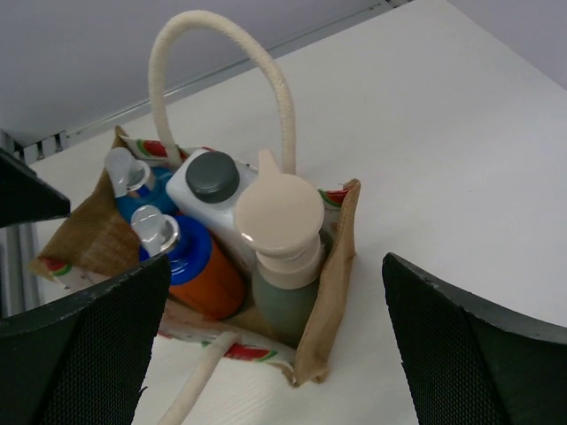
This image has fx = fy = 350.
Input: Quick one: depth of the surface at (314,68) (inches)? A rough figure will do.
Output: 21 in
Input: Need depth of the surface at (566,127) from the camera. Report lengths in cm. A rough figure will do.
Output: 42 cm
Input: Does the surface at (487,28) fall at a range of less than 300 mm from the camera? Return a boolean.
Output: False
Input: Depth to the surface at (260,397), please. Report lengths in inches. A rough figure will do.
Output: 13 in
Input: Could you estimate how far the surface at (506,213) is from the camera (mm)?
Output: 378 mm
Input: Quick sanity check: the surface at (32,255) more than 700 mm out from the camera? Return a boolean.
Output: False
